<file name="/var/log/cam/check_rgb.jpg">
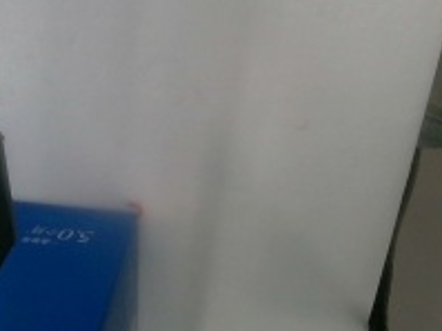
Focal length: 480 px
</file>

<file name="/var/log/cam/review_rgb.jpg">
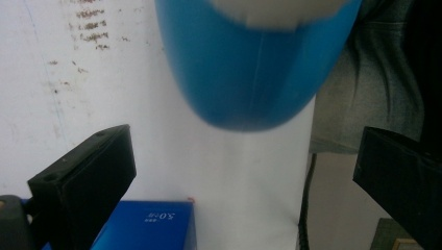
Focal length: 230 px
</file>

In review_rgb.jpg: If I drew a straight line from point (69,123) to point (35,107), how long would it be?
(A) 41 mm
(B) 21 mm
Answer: (A)
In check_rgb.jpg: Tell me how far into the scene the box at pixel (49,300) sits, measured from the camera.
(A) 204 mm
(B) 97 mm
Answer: (A)
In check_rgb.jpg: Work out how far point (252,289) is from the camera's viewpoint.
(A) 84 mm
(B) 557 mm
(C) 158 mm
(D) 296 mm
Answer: (D)
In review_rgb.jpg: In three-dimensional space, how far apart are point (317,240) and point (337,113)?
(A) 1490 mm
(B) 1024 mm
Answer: (B)
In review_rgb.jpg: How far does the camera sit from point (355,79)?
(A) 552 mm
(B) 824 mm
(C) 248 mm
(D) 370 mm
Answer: (D)
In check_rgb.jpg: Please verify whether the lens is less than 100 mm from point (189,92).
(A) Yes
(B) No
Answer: (B)
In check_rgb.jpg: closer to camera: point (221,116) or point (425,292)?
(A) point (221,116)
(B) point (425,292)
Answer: (A)
